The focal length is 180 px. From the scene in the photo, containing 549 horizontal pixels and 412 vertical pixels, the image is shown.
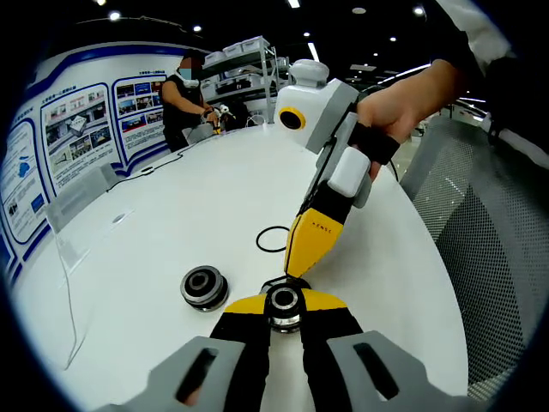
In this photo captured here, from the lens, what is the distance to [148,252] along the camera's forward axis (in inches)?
8.07

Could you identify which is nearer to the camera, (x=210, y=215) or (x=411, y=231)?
(x=411, y=231)

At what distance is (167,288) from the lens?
154 mm

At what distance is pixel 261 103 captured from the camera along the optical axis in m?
2.847

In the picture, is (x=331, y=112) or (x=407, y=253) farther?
(x=407, y=253)

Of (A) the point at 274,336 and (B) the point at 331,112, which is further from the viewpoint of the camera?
(B) the point at 331,112

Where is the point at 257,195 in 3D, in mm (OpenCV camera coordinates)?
(-39, -27, 309)

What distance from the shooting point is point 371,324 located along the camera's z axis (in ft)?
0.348

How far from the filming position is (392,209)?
22.8 centimetres

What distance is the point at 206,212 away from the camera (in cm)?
28.0

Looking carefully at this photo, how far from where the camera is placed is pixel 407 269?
141 millimetres

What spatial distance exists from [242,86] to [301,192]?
2.361m

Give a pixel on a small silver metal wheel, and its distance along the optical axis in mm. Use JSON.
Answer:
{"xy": [283, 302], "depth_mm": 122}

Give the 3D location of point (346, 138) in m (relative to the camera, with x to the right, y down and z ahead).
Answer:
(0.049, -0.053, 0.120)

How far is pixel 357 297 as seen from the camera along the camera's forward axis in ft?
0.428

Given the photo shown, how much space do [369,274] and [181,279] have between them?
0.191 metres

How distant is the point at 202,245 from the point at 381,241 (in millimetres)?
214

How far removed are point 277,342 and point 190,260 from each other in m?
0.137
